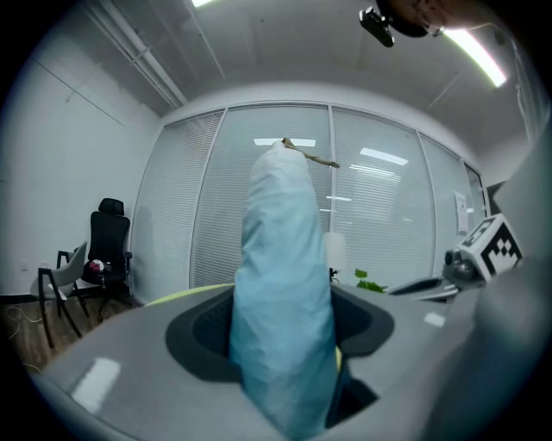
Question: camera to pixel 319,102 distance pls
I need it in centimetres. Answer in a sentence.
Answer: The camera is separated from pixel 319,102 by 102.5 cm.

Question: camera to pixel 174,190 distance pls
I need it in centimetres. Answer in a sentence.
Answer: The camera is separated from pixel 174,190 by 108.6 cm.

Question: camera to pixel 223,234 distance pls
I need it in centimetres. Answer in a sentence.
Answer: The camera is separated from pixel 223,234 by 96.7 cm.

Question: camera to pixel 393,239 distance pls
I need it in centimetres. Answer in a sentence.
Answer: The camera is separated from pixel 393,239 by 81.8 cm.

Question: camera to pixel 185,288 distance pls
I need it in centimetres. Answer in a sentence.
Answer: The camera is separated from pixel 185,288 by 93.0 cm.

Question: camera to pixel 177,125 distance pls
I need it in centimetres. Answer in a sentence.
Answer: The camera is separated from pixel 177,125 by 125.7 cm.

